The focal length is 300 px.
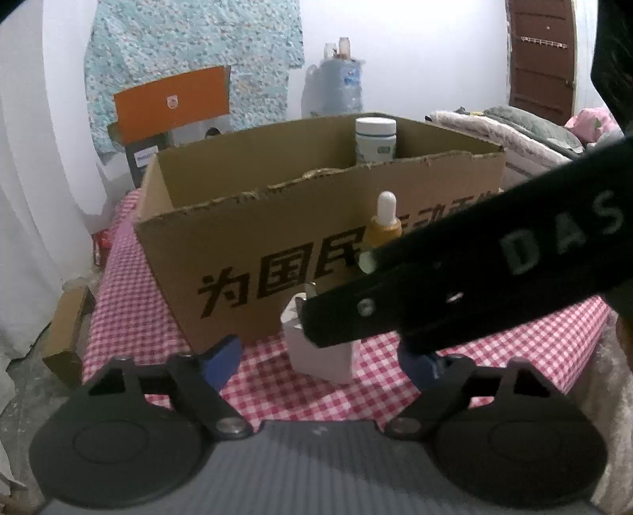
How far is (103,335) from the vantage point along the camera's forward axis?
8.53 inches

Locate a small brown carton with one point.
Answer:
(67, 333)

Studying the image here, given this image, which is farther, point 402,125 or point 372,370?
point 402,125

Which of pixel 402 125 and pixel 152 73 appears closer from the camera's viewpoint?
pixel 402 125

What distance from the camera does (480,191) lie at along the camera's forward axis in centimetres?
24.2

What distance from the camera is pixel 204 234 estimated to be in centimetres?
15.0

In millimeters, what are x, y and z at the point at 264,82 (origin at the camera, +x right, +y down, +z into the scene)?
(-347, -1195, 1582)

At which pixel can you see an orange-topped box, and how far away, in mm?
(170, 103), 892 mm

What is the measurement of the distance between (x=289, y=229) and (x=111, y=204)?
186.6 centimetres

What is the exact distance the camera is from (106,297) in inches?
10.15

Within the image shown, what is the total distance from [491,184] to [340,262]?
0.18 metres

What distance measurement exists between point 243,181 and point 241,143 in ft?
0.17

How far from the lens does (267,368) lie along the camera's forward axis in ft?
0.64

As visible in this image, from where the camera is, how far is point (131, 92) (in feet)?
2.53

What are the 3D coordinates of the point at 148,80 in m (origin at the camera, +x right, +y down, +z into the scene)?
(-1.015, -1.128, 1.262)

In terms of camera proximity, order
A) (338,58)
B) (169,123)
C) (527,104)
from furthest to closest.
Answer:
(527,104) → (338,58) → (169,123)

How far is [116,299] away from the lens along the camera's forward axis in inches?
10.08

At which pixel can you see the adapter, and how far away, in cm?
(328, 357), 16.7 cm

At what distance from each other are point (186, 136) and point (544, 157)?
1.21 metres

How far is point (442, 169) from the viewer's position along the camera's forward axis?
0.664 feet
